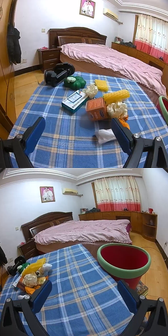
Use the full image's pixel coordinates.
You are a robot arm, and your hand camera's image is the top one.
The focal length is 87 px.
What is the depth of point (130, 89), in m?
0.403
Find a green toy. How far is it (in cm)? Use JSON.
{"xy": [75, 82], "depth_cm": 35.4}
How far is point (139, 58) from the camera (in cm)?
231.9
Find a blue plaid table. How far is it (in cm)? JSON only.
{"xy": [65, 141], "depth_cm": 18.3}
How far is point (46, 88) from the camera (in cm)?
35.2
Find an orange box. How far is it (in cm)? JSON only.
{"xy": [95, 109], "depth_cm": 21.2}
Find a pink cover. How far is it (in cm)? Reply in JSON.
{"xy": [108, 59], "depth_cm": 110.9}
